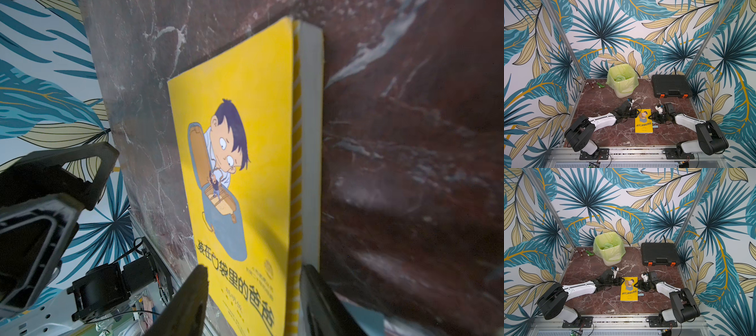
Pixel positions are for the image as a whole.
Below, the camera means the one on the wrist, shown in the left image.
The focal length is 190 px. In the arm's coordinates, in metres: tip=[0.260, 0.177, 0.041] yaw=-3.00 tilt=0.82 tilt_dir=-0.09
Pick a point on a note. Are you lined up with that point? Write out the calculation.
Note: at (364, 317)
Going straight down, the gripper lands at: (269, 261)
Gap right in the image ~ 0.043 m
Gap up in the image ~ -0.019 m
Image right, in the arm's axes = (cos(yaw), sin(yaw)) = (cos(-3.00), sin(-3.00)) = (-0.990, -0.141)
Image up, in the arm's axes = (-sin(yaw), cos(yaw)) = (0.141, -0.990)
Move = gap right * image right + gap up * image up = 0.043 * (-0.990, -0.141) + (-0.019) * (0.141, -0.990) = (-0.045, 0.013) m
Target = tip + move = (0.260, 0.177) + (-0.045, 0.013) = (0.215, 0.190) m
Length of the move = sqrt((-0.045)**2 + 0.013**2) = 0.047 m
Lined up (within 0.02 m)? 0.047 >= 0.02, so no
